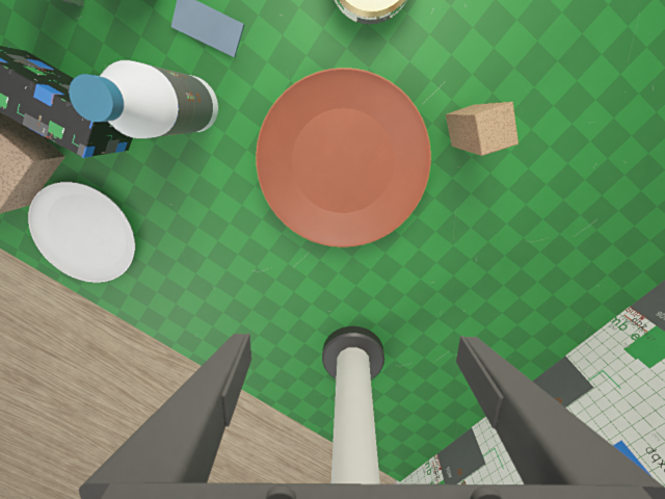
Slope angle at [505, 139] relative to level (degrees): 0
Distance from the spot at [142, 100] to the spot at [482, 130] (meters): 0.277
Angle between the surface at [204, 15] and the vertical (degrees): 90
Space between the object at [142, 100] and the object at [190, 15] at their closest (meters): 0.035
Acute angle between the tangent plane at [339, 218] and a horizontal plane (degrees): 23
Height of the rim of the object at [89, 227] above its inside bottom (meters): 0.009
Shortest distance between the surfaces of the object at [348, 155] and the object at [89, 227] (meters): 0.183
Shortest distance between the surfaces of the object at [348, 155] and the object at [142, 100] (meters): 0.056
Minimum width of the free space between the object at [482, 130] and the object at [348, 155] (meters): 0.027
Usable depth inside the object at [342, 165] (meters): 0.019
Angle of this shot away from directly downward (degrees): 22
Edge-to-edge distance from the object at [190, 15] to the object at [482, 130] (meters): 0.234
